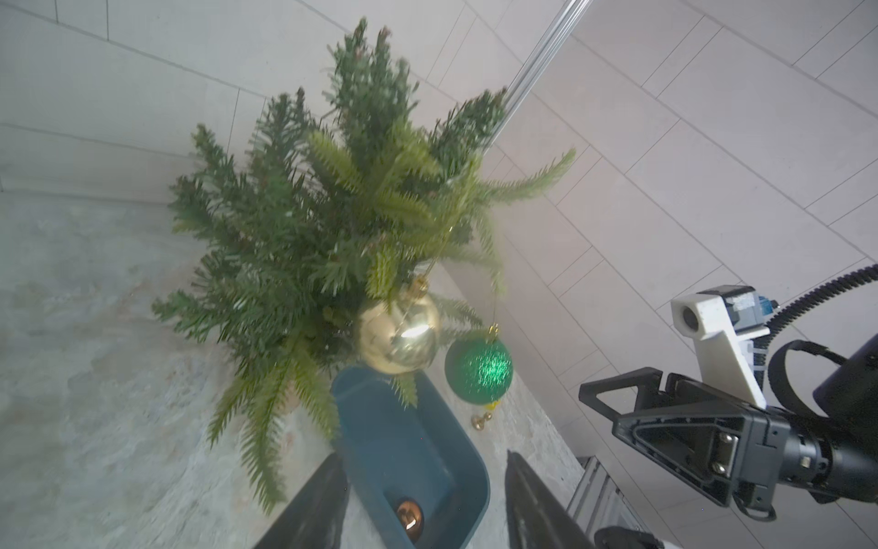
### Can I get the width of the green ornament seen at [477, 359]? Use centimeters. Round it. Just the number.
6

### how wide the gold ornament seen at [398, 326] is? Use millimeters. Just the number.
56

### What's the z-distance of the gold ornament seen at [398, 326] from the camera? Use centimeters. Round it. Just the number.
19

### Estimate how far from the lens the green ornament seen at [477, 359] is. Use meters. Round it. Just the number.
0.25

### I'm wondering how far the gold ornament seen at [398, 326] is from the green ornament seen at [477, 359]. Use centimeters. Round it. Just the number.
9

